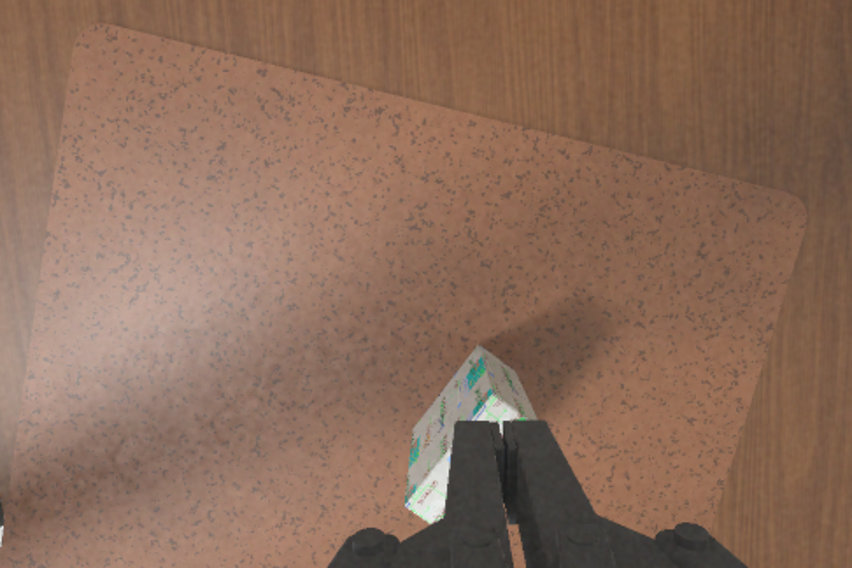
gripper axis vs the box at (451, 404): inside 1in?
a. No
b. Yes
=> a
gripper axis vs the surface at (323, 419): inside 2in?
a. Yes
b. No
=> b
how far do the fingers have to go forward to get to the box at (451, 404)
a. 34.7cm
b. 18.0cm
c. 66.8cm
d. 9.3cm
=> b
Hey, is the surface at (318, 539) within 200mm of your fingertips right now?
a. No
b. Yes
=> a
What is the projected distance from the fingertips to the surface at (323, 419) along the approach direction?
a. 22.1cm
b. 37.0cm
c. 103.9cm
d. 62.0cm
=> a
